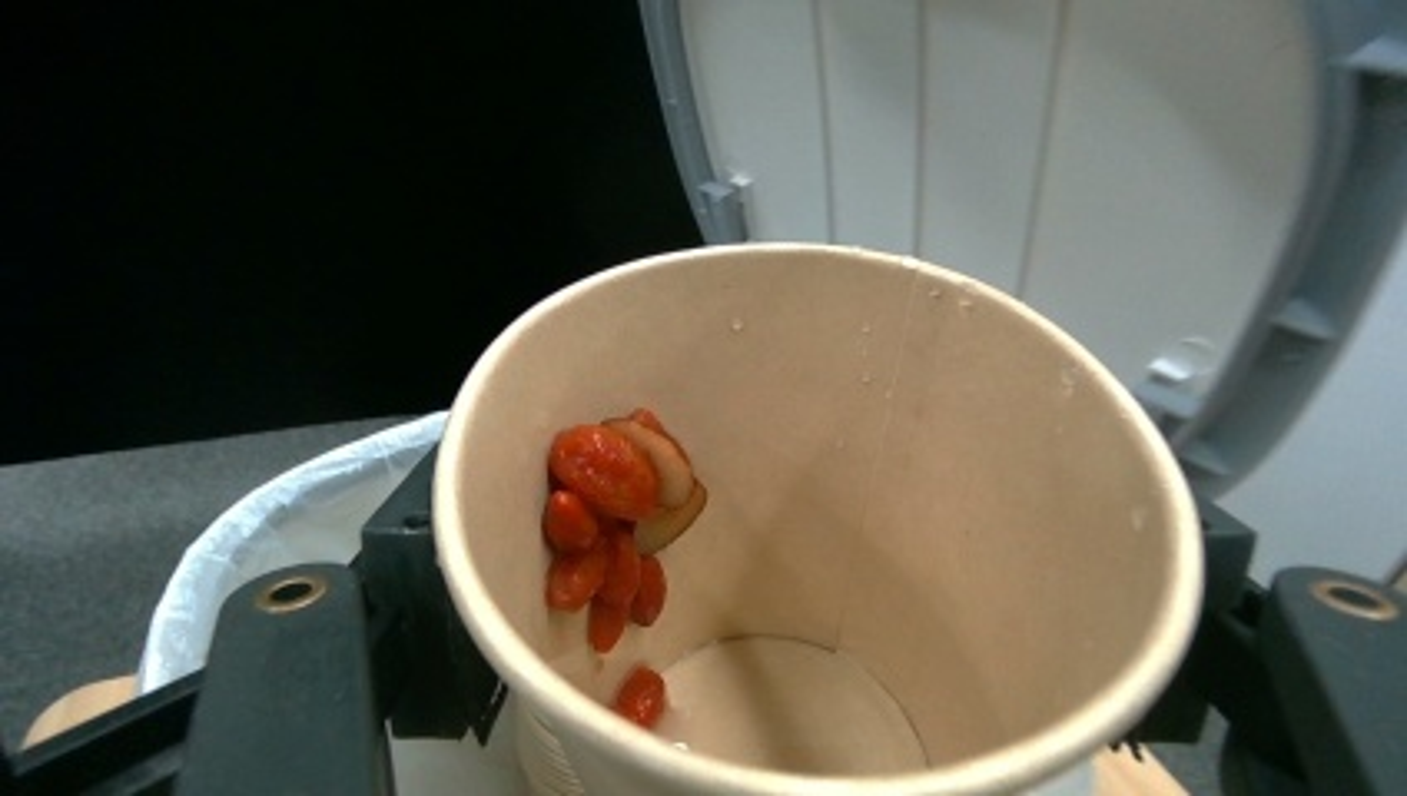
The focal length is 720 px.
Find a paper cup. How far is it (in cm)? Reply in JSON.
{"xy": [920, 635], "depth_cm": 12.6}
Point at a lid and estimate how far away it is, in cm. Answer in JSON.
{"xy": [1129, 157], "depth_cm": 13.6}
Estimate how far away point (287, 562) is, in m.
0.202
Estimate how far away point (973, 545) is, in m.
0.104
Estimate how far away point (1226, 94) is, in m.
0.118
